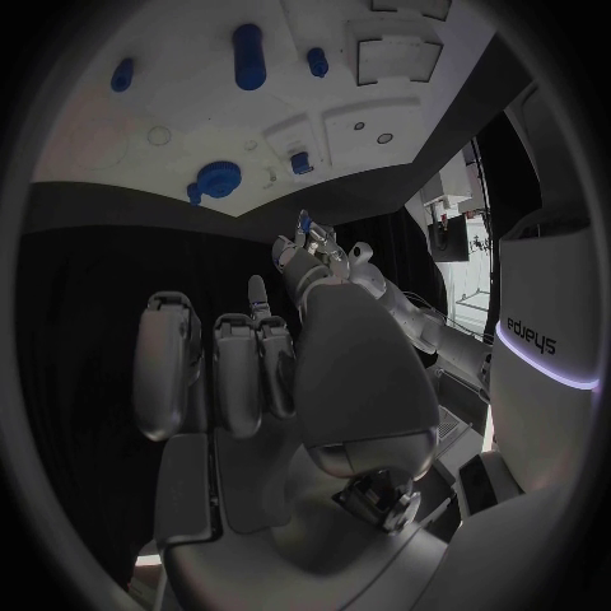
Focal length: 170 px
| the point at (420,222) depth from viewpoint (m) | 1.38 |
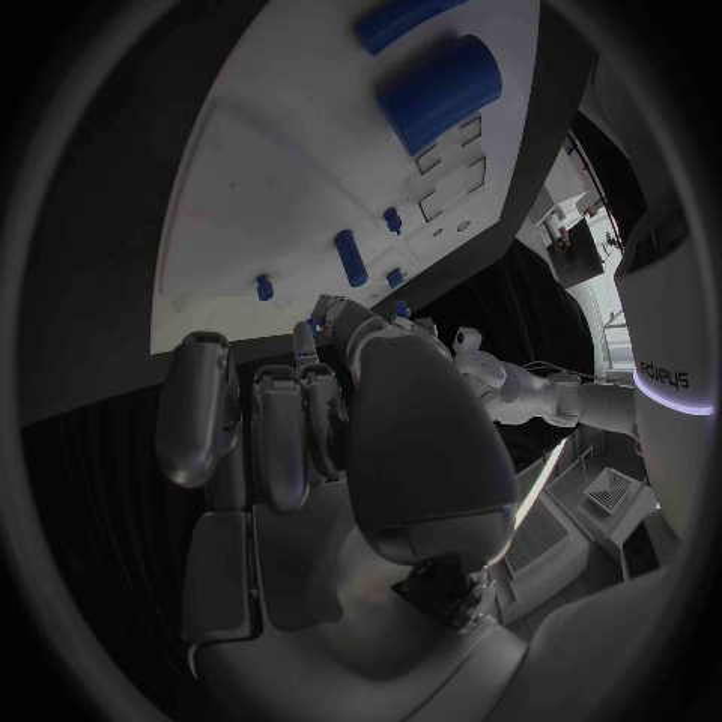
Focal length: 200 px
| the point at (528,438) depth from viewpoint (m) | 1.13 |
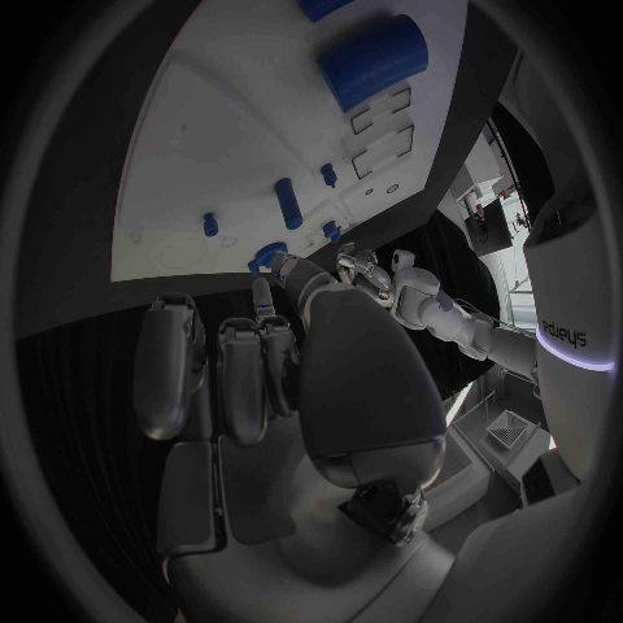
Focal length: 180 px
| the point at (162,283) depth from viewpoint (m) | 0.22 |
